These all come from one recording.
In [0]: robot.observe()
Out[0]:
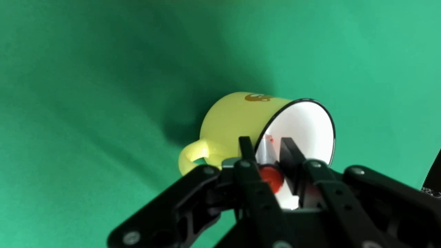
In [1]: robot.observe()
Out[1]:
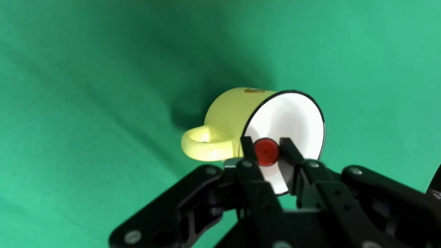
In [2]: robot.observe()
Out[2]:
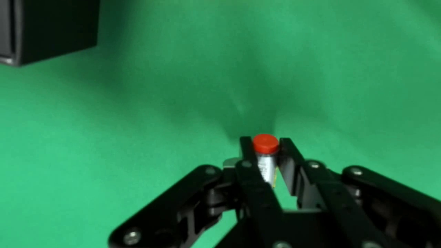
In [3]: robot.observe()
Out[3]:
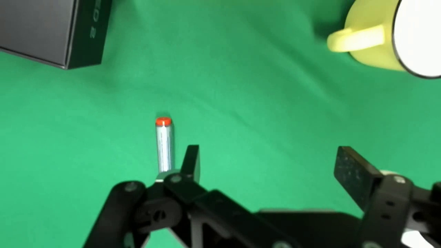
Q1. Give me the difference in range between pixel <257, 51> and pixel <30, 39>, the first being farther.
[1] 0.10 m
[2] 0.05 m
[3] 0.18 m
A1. [1]

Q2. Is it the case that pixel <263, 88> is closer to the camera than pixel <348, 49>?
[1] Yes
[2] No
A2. [2]

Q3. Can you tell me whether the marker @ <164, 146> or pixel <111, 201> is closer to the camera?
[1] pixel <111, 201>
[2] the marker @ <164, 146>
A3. [1]

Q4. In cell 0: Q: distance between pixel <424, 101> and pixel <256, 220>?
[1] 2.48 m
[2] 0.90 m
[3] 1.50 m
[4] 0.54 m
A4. [4]

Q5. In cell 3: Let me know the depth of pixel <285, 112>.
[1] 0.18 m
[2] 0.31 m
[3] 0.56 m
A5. [2]

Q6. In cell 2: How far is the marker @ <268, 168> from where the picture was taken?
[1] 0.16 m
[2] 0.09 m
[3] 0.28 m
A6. [1]

